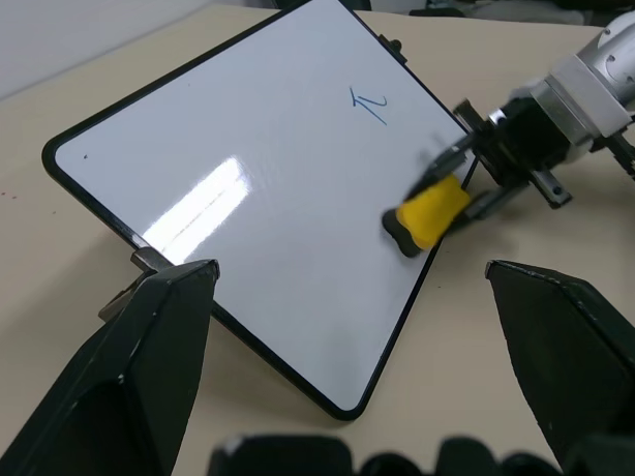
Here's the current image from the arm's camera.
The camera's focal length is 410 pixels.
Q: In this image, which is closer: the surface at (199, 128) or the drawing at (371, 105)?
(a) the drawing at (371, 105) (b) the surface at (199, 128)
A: (b)
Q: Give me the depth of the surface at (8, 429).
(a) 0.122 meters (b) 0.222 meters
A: (b)
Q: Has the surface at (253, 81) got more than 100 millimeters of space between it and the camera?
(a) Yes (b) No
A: (a)
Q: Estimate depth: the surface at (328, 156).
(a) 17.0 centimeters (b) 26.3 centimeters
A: (b)
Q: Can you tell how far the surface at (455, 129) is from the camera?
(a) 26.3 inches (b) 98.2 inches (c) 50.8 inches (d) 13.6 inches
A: (d)
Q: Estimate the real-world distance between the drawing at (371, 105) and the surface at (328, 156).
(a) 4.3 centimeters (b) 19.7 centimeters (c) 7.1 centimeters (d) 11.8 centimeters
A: (c)
